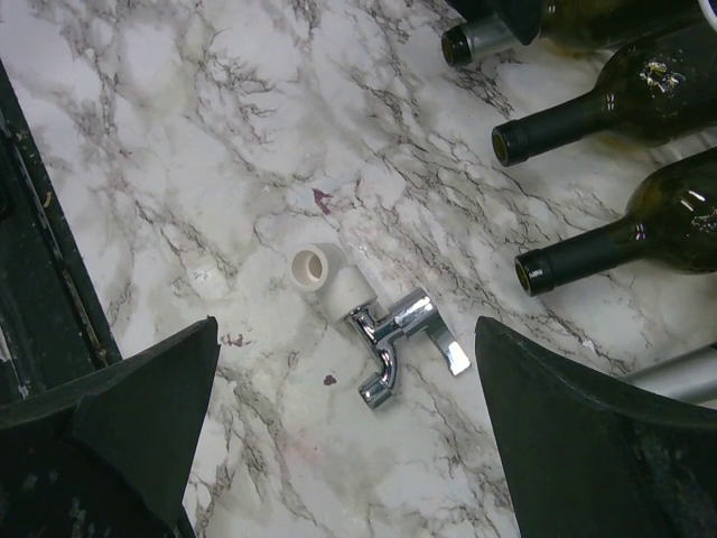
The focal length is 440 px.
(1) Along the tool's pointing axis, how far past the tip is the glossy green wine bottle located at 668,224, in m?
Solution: The approach depth from the fingertips to the glossy green wine bottle located at 668,224 is about 0.109 meters.
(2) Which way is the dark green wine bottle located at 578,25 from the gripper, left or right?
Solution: With respect to the fingers, the dark green wine bottle located at 578,25 is located on the right.
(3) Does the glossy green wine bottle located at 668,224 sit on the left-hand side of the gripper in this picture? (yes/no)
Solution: No
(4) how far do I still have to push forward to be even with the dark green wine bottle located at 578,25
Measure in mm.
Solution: The approach-axis offset between the TCP and the dark green wine bottle located at 578,25 is 263 millimeters.
